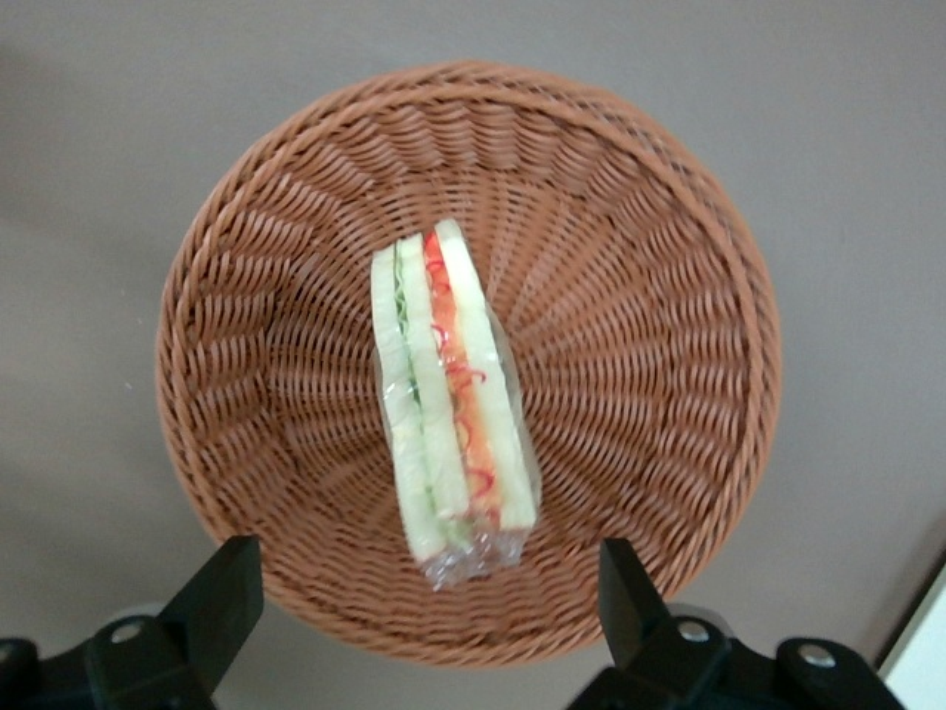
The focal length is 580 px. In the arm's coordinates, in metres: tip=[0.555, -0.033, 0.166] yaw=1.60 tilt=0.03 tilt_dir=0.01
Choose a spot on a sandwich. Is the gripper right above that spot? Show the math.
Sandwich: at (451, 400)
Spot straight below the gripper: (441, 490)
Offset right in the image: about 0.004 m
Offset up in the image: about 0.027 m
Image right, in the arm's axes = (cos(yaw), sin(yaw)) = (cos(1.60), sin(1.60)) = (-0.029, 1.000)
Image up, in the arm's axes = (-sin(yaw), cos(yaw)) = (-1.000, -0.029)
Move = offset right * image right + offset up * image up = 0.004 * (-0.029, 1.000) + 0.027 * (-1.000, -0.029) = (-0.027, 0.003) m
Goal = tip + move = (0.555, -0.033) + (-0.027, 0.003) = (0.528, -0.030) m
Length of the move = sqrt((-0.027)^2 + 0.003^2) = 0.027 m
Lined up (within 0.02 m)? 0.027 >= 0.02, so no
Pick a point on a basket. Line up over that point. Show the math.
Basket: at (636, 296)
Spot straight below the gripper: (441, 490)
Offset right in the image: about 0.097 m
Offset up in the image: about 0.058 m
Image right, in the arm's axes = (cos(yaw), sin(yaw)) = (cos(1.60), sin(1.60)) = (-0.029, 1.000)
Image up, in the arm's axes = (-sin(yaw), cos(yaw)) = (-1.000, -0.029)
Move = offset right * image right + offset up * image up = 0.097 * (-0.029, 1.000) + 0.058 * (-1.000, -0.029) = (-0.061, 0.095) m
Goal = tip + move = (0.555, -0.033) + (-0.061, 0.095) = (0.494, 0.062) m
Length of the move = sqrt((-0.061)^2 + 0.095^2) = 0.113 m
Lined up already (within 0.02 m)? 0.113 >= 0.02, so no
